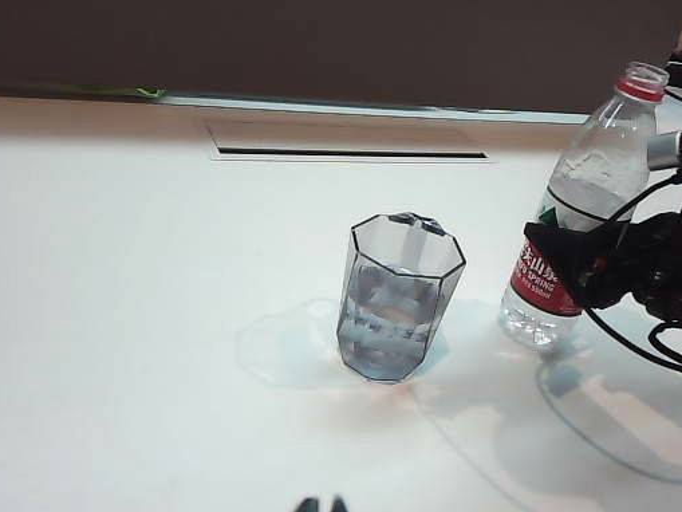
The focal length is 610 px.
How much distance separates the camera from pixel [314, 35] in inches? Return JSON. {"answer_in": 32.1}
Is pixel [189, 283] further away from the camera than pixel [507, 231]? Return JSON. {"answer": false}
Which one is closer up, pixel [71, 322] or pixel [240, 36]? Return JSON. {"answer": "pixel [71, 322]"}
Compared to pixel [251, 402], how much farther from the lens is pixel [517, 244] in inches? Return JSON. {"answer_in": 9.9}
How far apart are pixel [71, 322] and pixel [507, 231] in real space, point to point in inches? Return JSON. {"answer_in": 17.9}
